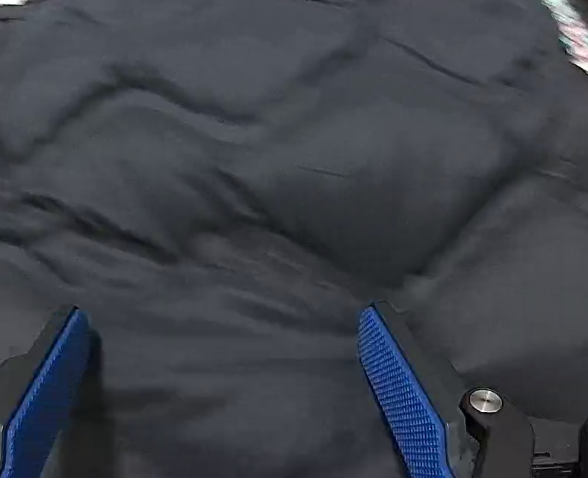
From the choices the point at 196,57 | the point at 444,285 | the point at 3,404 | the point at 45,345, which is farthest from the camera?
the point at 196,57

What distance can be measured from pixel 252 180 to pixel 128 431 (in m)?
0.086

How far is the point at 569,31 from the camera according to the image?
0.248 metres

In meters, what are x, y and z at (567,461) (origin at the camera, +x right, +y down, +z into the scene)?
(0.052, 0.042, 0.066)

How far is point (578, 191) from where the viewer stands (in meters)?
0.132

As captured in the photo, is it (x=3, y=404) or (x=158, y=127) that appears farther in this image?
(x=158, y=127)

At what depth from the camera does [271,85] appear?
0.166 meters

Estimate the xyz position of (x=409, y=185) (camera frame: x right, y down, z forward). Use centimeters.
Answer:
(3.6, -1.6, 13.7)

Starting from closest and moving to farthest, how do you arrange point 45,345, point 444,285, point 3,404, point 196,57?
1. point 3,404
2. point 45,345
3. point 444,285
4. point 196,57

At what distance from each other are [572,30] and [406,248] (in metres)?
0.242

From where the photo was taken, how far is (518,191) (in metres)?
0.134

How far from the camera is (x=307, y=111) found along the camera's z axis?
0.158 m

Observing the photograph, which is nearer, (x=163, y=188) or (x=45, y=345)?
(x=45, y=345)

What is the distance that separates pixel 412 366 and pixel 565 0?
0.315 meters

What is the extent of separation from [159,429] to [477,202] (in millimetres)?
113

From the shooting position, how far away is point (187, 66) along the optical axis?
0.178 meters

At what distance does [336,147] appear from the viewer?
5.75 inches

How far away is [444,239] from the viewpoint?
134mm

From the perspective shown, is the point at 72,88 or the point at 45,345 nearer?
the point at 45,345

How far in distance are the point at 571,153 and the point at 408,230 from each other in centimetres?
6.8

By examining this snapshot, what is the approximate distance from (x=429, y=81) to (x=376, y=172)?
0.049 metres

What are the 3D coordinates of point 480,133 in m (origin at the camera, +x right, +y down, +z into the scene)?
(0.063, -0.033, 0.141)

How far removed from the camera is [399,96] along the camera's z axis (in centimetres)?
15.5
